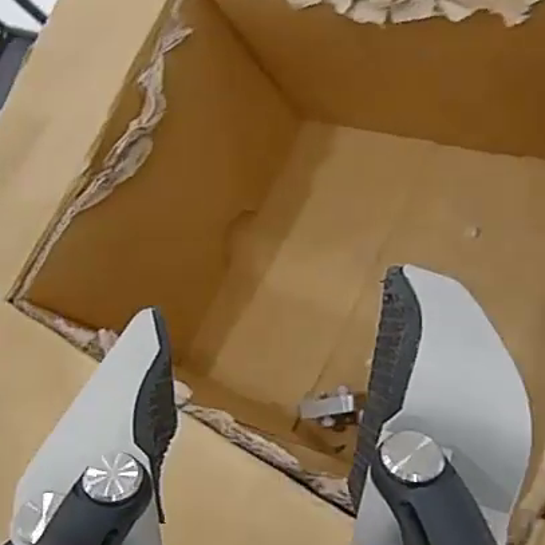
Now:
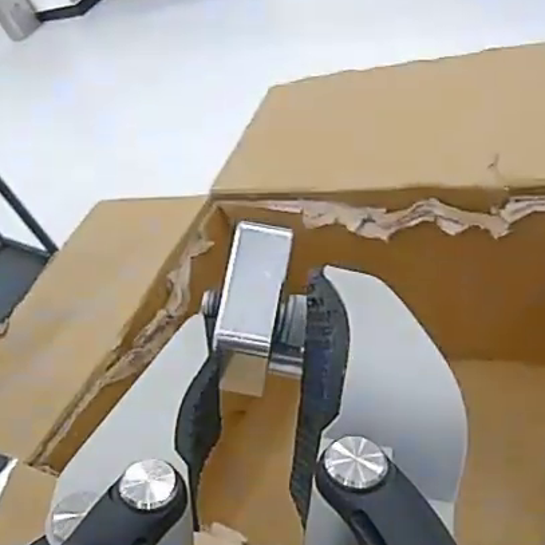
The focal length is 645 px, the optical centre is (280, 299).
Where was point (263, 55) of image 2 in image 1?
out of view
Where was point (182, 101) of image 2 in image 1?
out of view
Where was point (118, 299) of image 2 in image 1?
[83, 105]
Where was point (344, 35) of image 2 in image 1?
out of view
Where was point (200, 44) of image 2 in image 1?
out of view
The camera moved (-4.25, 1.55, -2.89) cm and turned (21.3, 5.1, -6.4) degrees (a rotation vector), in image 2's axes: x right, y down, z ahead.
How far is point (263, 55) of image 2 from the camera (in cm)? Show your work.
Same point in image 1: out of view, so can't triangulate
Depth ≈ 276.9 cm
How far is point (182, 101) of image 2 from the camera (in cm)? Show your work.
Same point in image 1: out of view, so can't triangulate
Depth ≈ 277.8 cm
